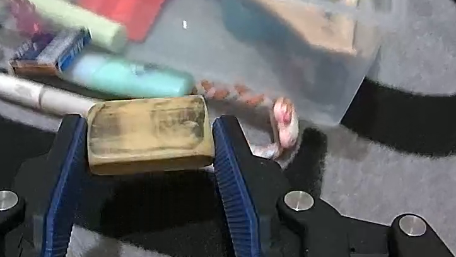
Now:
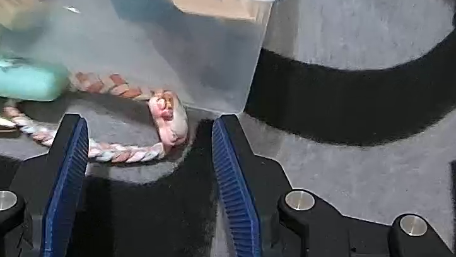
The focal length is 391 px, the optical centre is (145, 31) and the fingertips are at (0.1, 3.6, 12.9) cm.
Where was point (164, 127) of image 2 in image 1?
[284, 130]
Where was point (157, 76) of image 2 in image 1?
[268, 87]
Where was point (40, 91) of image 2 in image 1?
[172, 94]
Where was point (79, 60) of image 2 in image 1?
[202, 69]
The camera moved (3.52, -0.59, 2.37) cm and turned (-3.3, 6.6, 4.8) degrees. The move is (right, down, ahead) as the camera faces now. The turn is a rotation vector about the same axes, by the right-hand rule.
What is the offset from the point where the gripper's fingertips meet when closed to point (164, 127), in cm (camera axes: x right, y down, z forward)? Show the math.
Same point in image 1: (284, 130)
Lens distortion: too large to triangulate
Depth ≈ 13.4 cm
Right of the camera = (x - centre x) × depth / focal length = (164 - 145) × 13.4 / 391 = 0.7 cm
Down from the camera = (y - centre y) × depth / focal length = (127 - 31) × 13.4 / 391 = 3.3 cm
From the fingertips = (right, down, depth) - fingertips = (0.7, 3.3, 13.4) - (0.1, 3.6, 12.9) = (0.6, -0.3, 0.5) cm
Between the fingers? maybe
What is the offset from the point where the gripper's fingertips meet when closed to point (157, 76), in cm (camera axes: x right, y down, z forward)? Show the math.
Same point in image 1: (268, 87)
Lens distortion: too large to triangulate
Depth ≈ 14.5 cm
Right of the camera = (x - centre x) × depth / focal length = (157 - 145) × 14.5 / 391 = 0.4 cm
Down from the camera = (y - centre y) × depth / focal length = (76 - 31) × 14.5 / 391 = 1.7 cm
From the fingertips = (right, down, depth) - fingertips = (0.4, 1.7, 14.5) - (0.1, 3.6, 12.9) = (0.3, -1.9, 1.6) cm
Between the fingers? no
